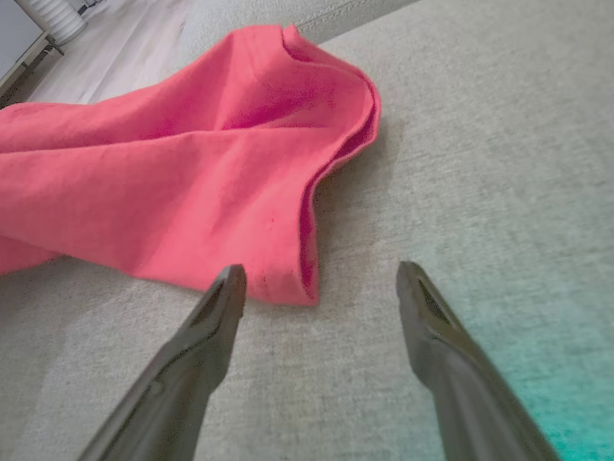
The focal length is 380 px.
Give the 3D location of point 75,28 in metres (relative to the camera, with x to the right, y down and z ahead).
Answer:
(-1.613, -1.405, 2.657)

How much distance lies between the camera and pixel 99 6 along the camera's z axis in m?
3.036

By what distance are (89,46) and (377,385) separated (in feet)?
9.256

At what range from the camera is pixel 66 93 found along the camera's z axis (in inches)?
75.04

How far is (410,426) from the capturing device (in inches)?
3.59

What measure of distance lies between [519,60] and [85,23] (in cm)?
351.1

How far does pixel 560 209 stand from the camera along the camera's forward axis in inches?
4.30

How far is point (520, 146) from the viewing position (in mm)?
130

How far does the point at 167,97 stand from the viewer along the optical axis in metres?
0.180

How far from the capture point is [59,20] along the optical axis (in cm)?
258.3

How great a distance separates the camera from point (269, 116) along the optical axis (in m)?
0.165

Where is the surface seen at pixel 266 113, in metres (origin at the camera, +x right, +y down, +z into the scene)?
(-0.017, -0.050, 0.165)

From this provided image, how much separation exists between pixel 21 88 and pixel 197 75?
2.998m

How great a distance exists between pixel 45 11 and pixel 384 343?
130.95 inches

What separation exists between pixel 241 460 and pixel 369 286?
63 millimetres

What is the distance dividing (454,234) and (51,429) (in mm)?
162

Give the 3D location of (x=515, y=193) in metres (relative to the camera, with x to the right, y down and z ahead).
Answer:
(0.066, -0.012, 0.119)

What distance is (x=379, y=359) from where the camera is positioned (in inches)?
4.05
